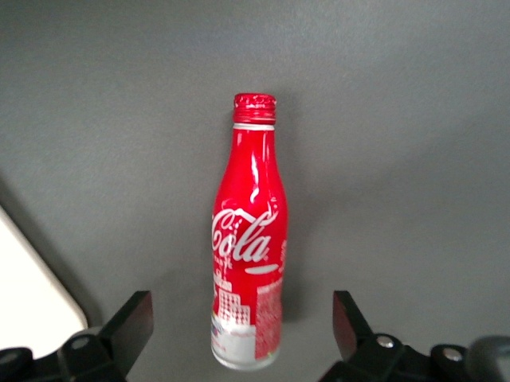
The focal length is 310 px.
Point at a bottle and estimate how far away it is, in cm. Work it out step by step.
Pixel: (250, 204)
Endpoints: (212, 231), (286, 231)
Span in pixels = 286 - 212 = 74 px
True span ~ 4.8 cm
Depth = focal length * true span / span in pixels = 310 * 4.8 / 74 = 20.1 cm
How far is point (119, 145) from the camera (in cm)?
22.6
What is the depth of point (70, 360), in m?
0.09
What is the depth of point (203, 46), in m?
0.21
